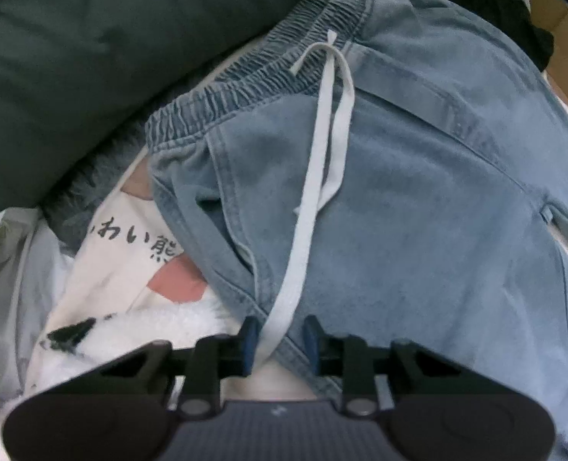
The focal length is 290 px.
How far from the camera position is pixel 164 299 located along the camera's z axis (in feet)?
0.557

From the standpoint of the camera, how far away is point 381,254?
190 mm

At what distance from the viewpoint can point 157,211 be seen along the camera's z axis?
0.203m

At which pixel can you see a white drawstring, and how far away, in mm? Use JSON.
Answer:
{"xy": [319, 171], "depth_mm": 197}

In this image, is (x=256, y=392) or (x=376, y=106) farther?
(x=376, y=106)

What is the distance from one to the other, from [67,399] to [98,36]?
0.713ft

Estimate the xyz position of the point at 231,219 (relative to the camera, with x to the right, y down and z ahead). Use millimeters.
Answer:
(-35, -8, 184)

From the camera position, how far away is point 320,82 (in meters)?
0.224

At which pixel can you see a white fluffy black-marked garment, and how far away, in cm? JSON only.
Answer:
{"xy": [148, 331], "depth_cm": 14.6}

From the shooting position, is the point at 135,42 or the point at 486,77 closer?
the point at 135,42

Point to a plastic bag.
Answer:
(10, 274)

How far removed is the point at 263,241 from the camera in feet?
0.610

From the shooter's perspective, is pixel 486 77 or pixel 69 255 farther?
pixel 486 77

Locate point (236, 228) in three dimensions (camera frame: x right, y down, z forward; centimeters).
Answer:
(-3.2, -0.1, 18.4)

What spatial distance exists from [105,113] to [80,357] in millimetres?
189

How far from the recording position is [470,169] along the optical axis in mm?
206

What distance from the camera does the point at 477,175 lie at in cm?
20.5

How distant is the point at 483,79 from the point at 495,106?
1.57 inches

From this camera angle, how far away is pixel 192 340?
14.9 cm

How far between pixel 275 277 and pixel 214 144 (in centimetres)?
9.6

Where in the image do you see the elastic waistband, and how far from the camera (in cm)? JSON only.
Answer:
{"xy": [243, 91], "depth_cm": 20.3}
